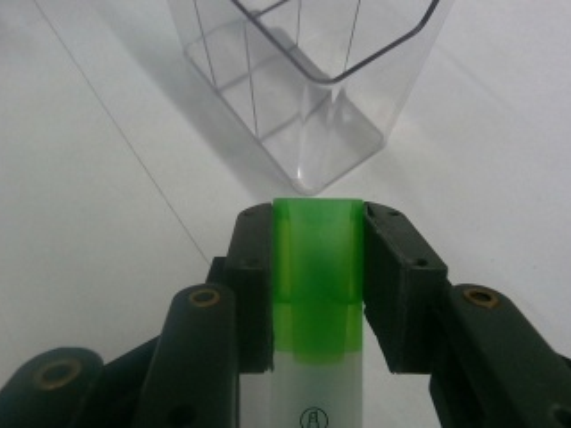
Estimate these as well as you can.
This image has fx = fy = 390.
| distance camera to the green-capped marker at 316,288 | 3.1 inches |
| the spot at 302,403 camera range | 3.0 inches |
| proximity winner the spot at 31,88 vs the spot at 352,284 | the spot at 352,284 |
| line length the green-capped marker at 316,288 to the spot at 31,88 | 9.1 inches |
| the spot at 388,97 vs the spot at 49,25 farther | the spot at 49,25 |
